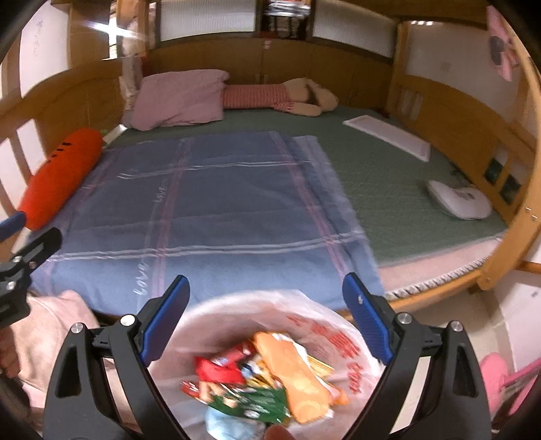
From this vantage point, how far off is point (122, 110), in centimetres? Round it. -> The camera is 90 cm from point (122, 110).
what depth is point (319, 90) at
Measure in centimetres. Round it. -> It's about 105 cm away.
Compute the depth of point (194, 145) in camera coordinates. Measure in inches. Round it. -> It's roughly 28 in from the lens.
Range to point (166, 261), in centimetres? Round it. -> Looks like 35 cm.
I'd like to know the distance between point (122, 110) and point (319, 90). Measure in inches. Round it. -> Looks like 47 in.
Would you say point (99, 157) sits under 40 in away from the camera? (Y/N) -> Y.
